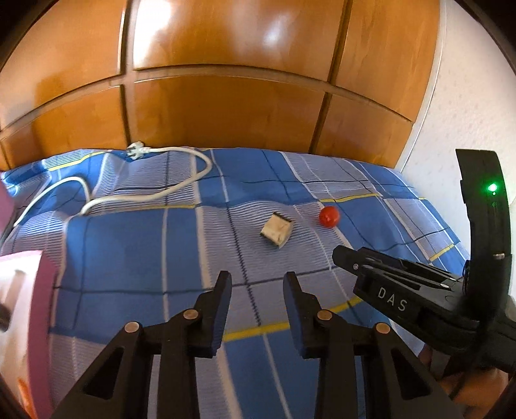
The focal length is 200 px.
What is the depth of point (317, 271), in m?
0.197
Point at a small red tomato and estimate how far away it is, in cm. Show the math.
Location: (328, 216)
Opposite edges: (329, 206), (329, 228)
Apparent size = 228 - 206 = 22 px
Actual size: about 2.8 cm
Distance = focal length * actual size / apparent size = 200 * 2.8 / 22 = 25.5 cm
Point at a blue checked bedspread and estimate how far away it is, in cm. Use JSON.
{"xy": [140, 262], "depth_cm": 16.5}
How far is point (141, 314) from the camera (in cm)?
13.5
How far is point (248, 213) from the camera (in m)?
0.239
